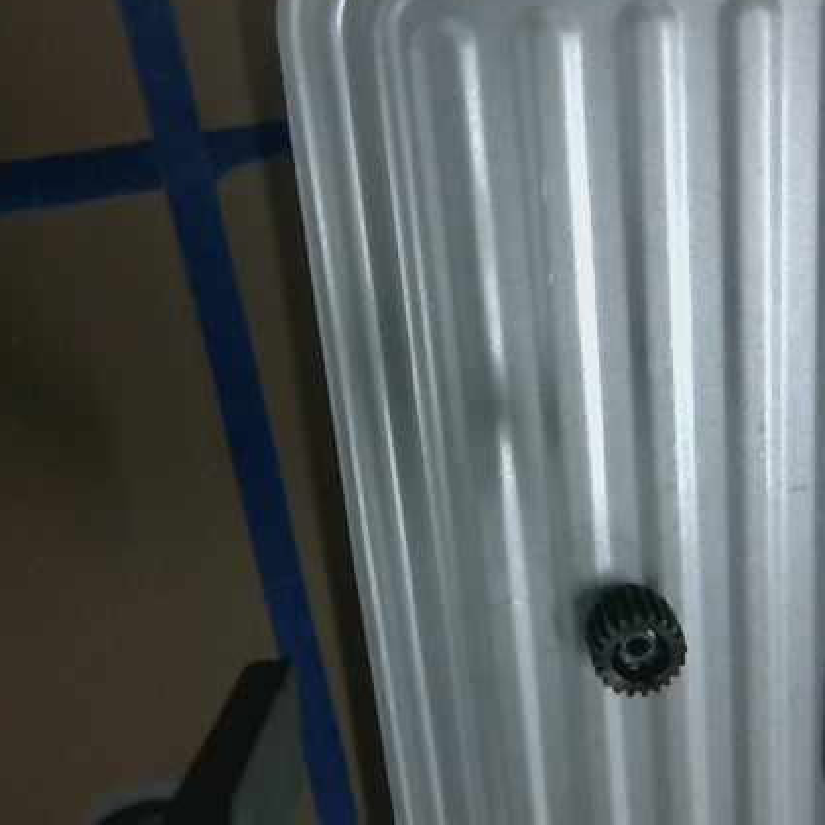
Prompt: How far forward until the jaws are level with the small black toothed bearing gear @ (x=634, y=638)?
(A) 14 mm (B) 25 mm (C) 45 mm
Response: (C) 45 mm

Prompt: Find the left/right offset of the ribbed metal tray @ (x=709, y=199) relative to the tips of the gripper.
(A) left by 33 mm (B) right by 33 mm
Response: (B) right by 33 mm

Prompt: How far forward is the ribbed metal tray @ (x=709, y=199), measured from the fingertips along where the gripper points?
(A) 124 mm (B) 51 mm (C) 80 mm (D) 33 mm
Response: (D) 33 mm

Prompt: From the wrist camera view, is the small black toothed bearing gear @ (x=634, y=638) on the gripper's left side?
(A) Yes (B) No
Response: (B) No

Prompt: I'd like to know the vertical offset, gripper frame, from my fingers' line to the ribbed metal tray @ (x=709, y=199).
(A) up by 87 mm (B) down by 87 mm
Response: (A) up by 87 mm

